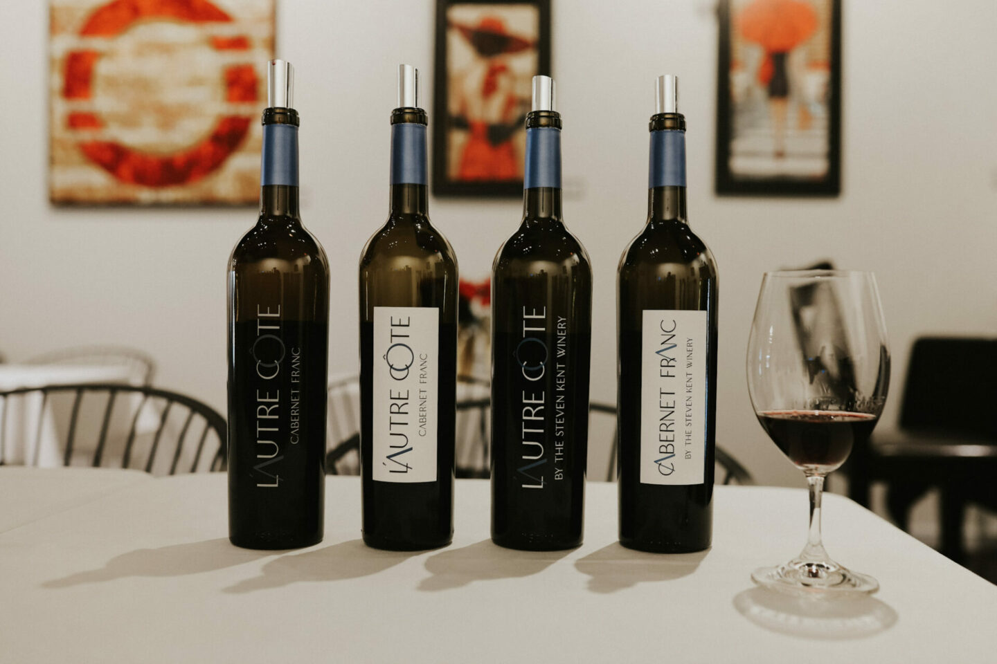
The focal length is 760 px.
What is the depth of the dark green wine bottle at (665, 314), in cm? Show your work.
Endpoints: (668, 74), (665, 552)
Physical size: about 36.7 cm
Size in pixels = sqrt((668 - 665)^2 + (552 - 74)^2) = 478 px
Distance = focal length * physical size / size in pixels = 760 * 36.7 / 478 = 58.4 cm
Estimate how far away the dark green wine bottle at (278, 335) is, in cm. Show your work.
Endpoints: (278, 58), (278, 550)
Physical size: about 37.2 cm
Size in pixels = 550 - 58 = 492 px
Distance = focal length * physical size / size in pixels = 760 * 37.2 / 492 = 57.5 cm
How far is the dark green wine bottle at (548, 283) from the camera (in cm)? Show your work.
Endpoints: (542, 74), (539, 551)
Physical size: about 36.3 cm
Size in pixels = sqrt((542 - 539)^2 + (551 - 74)^2) = 477 px
Distance = focal length * physical size / size in pixels = 760 * 36.3 / 477 = 57.8 cm
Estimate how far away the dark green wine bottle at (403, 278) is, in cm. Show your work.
Endpoints: (409, 64), (409, 549)
Physical size: about 36.7 cm
Size in pixels = 549 - 64 = 485 px
Distance = focal length * physical size / size in pixels = 760 * 36.7 / 485 = 57.5 cm
